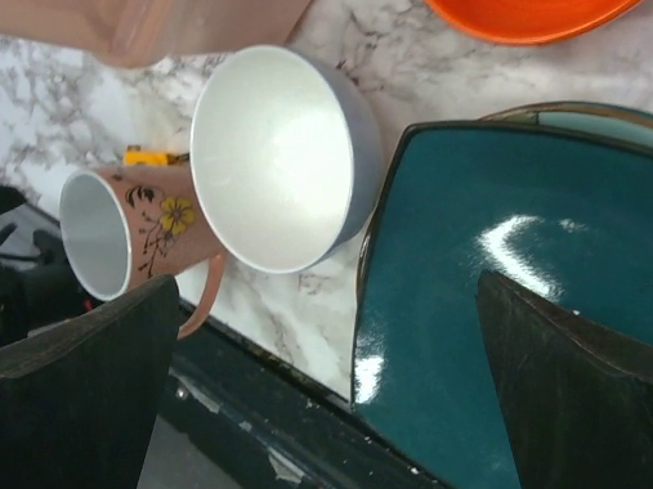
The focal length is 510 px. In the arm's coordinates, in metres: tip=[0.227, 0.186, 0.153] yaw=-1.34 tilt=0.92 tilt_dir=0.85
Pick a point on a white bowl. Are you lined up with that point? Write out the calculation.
White bowl: pixel (285, 144)
Going straight down, the gripper lands at: (470, 228)
Offset right in the picture ≈ -0.134 m
Offset up in the picture ≈ 0.036 m
Picture right, in the arm's axes = (cos(yaw), sin(yaw)) = (cos(-1.34), sin(-1.34)) = (0.229, -0.973)
Picture up, in the arm's axes = (-sin(yaw), cos(yaw)) = (0.973, 0.229)
Move = offset right · picture right + offset up · picture up = -0.134 · (0.229, -0.973) + 0.036 · (0.973, 0.229) = (0.004, 0.139) m
New position = tip + move = (0.227, 0.186) + (0.004, 0.139) = (0.231, 0.325) m
Distance to move = √(0.004² + 0.139²) = 0.139 m
Lined up (within 0.02 m)? 0.139 ≥ 0.02, so no
